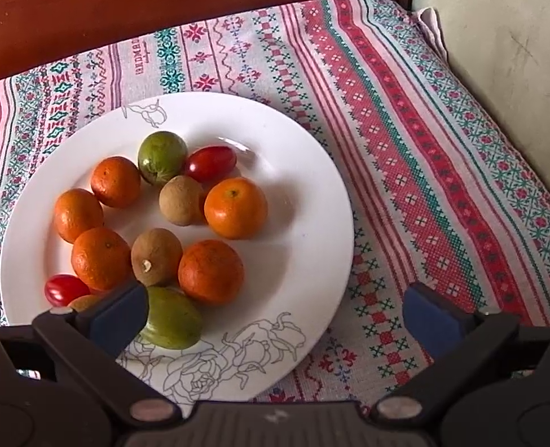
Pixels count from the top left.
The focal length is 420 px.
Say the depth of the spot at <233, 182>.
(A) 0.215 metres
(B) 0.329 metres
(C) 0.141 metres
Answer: A
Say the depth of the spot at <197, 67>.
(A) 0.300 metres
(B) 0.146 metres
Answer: A
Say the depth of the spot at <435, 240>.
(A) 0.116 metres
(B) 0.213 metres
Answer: B
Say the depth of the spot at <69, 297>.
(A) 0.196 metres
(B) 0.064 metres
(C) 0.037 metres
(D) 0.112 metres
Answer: A
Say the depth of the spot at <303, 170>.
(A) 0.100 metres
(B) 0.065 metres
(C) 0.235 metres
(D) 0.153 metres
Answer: C
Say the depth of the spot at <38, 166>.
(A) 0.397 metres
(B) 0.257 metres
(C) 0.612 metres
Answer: B
